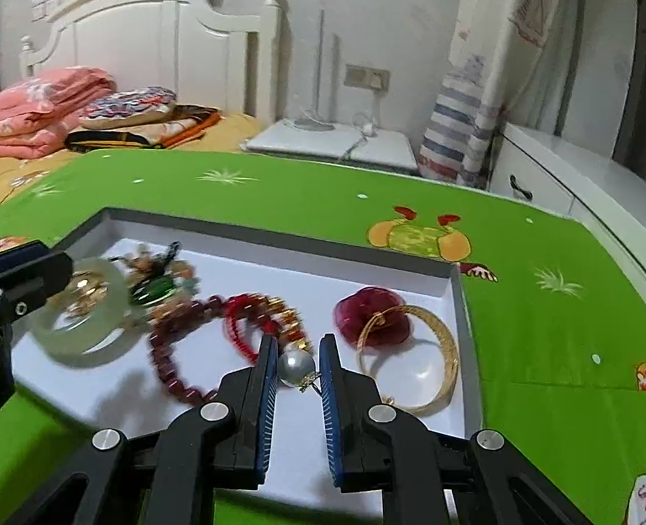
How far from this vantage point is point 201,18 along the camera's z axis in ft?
3.61

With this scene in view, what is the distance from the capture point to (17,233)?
0.878 feet

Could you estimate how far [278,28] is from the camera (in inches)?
43.81

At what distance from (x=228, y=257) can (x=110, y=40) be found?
5.327 feet

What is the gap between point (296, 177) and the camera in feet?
1.36

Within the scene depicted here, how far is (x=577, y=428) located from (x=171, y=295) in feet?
0.92

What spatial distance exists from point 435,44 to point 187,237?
1275mm

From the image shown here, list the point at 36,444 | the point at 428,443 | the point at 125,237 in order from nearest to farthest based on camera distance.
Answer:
the point at 428,443
the point at 36,444
the point at 125,237

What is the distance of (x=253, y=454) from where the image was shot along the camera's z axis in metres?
0.06

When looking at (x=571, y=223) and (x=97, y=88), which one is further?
(x=97, y=88)

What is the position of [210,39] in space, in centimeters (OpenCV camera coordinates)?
(-43.7, -90.1, 115.3)

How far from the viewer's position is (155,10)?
42.34 inches

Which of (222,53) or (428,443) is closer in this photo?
(428,443)

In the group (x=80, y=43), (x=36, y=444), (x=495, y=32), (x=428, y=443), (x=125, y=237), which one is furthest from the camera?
(x=80, y=43)

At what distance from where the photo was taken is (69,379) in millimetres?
156

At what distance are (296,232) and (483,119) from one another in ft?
2.33

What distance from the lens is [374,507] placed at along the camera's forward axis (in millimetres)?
128

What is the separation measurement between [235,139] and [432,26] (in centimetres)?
85.5

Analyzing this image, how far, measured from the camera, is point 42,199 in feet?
1.09

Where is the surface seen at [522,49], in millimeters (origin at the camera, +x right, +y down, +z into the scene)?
(488, -503, 621)

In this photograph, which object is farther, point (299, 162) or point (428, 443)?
point (299, 162)

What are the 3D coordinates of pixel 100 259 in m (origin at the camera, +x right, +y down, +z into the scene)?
(-0.148, -0.002, 0.201)

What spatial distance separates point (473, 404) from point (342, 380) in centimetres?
9.9
